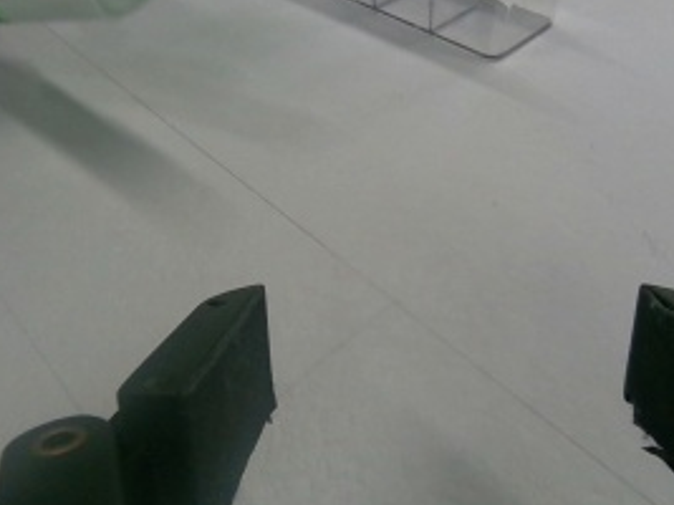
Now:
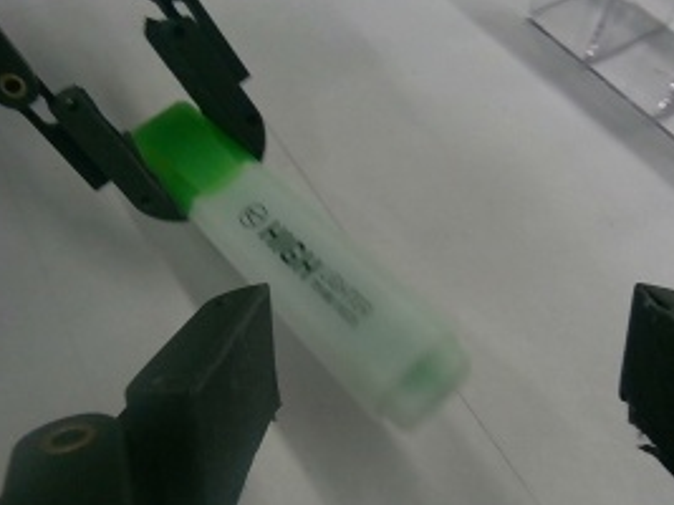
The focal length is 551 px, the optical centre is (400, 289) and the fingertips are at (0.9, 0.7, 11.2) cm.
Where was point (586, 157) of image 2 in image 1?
[380, 63]
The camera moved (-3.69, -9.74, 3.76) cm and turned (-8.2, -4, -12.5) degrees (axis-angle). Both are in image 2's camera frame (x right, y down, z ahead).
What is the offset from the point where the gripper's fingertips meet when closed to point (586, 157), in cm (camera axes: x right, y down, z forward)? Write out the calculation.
Same point in image 1: (380, 63)
Lens distortion: small
With the camera's turn undone = (380, 63) rotated by (8.2, 4, 12.5) degrees = (480, -30)
Disparity in y = -30 − 157 = -187 px
Pixels from centre = -30 − 289 = -319 px
Depth = (focal length × move down − pixels from centre × move ahead) / disparity = (551 × (-9.74) − (-319) × 3.76) / (-187) = (-5366.74 − (-1199.44)) / (-187) = -4167.3 / (-187) = 22.3 cm
Right of the camera = (x − centre x) × depth / focal length = (586 − 400) × 22.3 / 551 = 7.5 cm
Down from the camera = (y − centre y) × depth / focal length = (157 − 289) × 22.3 / 551 = -5.3 cm
From the fingertips = (right, down, depth) − fingertips = (7.5, -5.3, 22.3) − (0.9, 0.7, 11.2) = (6.6, -6.0, 11.1) cm
Between the fingers? no
